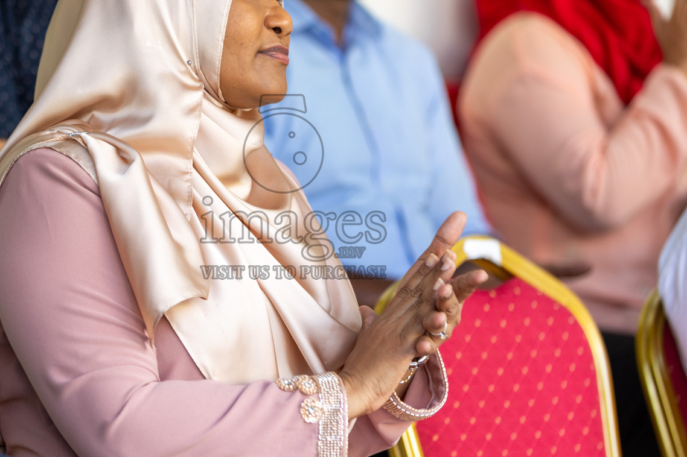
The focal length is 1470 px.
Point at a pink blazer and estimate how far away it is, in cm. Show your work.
Location: (581, 160)
Opposite edges: (503, 23), (651, 287)
Apparent size = sqrt((651 - 503)^2 + (287 - 23)^2) = 303 px
Real size: about 42.4 cm
Depth = focal length * real size / apparent size = 1470 * 42.4 / 303 = 205.7 cm
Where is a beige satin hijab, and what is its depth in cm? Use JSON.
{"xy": [174, 153], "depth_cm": 121.4}
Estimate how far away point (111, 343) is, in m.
1.159
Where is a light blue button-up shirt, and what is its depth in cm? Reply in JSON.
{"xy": [370, 139], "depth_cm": 187.3}
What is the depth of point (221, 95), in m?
1.253
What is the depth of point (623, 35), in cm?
225.0
